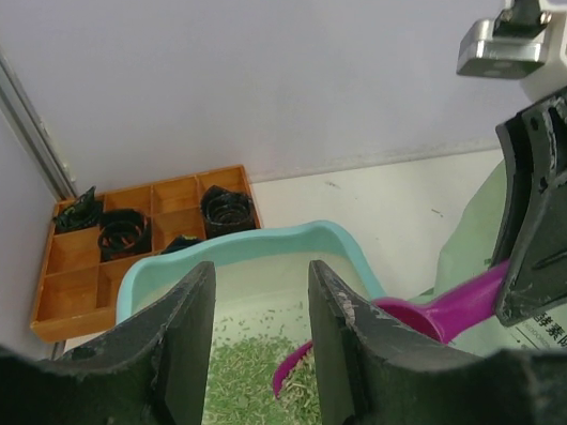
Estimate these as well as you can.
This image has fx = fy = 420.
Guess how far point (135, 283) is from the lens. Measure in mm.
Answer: 454mm.
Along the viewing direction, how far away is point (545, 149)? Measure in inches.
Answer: 8.7in.
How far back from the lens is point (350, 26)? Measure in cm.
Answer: 62.7cm.
